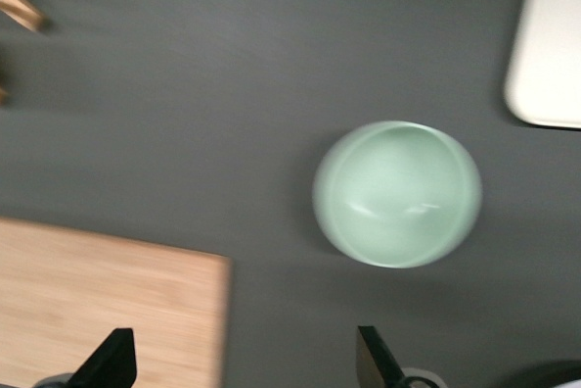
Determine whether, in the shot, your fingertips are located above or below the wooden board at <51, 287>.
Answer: below
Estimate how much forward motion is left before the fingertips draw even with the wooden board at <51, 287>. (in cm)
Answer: 29.9
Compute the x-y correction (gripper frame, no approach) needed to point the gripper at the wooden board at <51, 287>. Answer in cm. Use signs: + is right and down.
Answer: (-26.4, 6.3)
